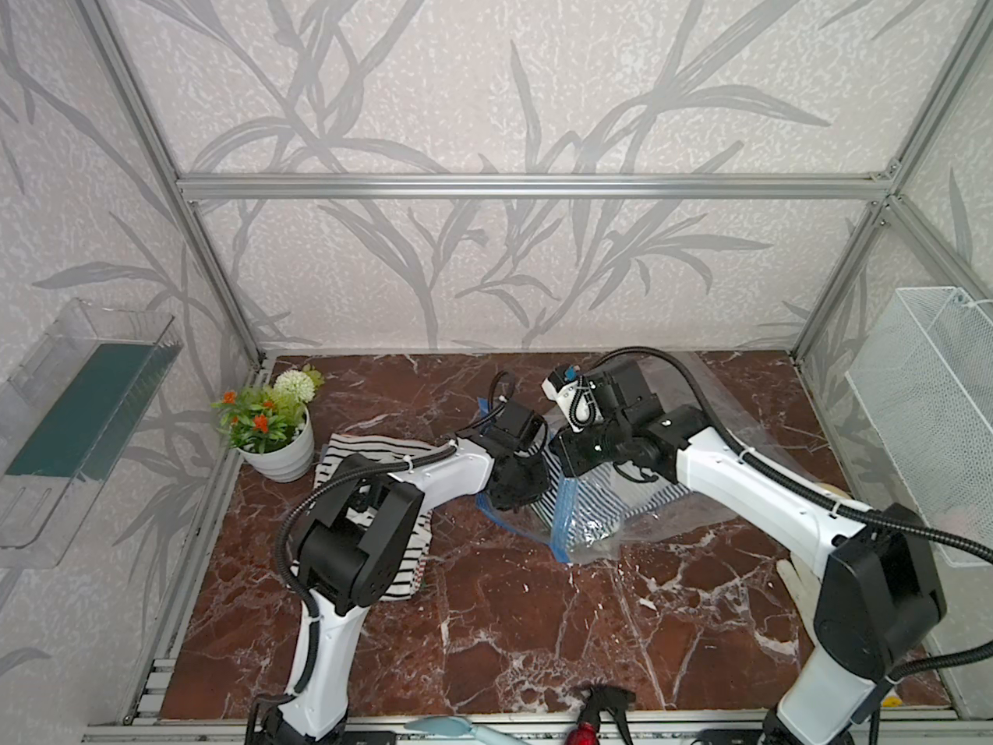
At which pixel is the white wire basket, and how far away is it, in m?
(984, 449), 0.656 m
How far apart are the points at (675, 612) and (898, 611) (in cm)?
43.7
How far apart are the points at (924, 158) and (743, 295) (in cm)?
36.1
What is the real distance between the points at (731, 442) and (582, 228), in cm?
59.9
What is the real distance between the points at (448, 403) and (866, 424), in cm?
72.2
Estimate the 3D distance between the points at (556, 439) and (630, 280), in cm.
51.4
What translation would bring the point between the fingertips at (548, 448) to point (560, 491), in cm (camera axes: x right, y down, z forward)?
1.6, 6.1, -2.8
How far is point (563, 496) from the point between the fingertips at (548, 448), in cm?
7.7
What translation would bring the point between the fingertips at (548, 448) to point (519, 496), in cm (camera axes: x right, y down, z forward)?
-4.3, 7.7, 2.4
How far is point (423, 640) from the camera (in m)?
0.857
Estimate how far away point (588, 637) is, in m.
0.857
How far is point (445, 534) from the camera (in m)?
0.967
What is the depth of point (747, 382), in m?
1.187
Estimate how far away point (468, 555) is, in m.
0.944
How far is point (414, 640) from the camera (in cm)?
85.5
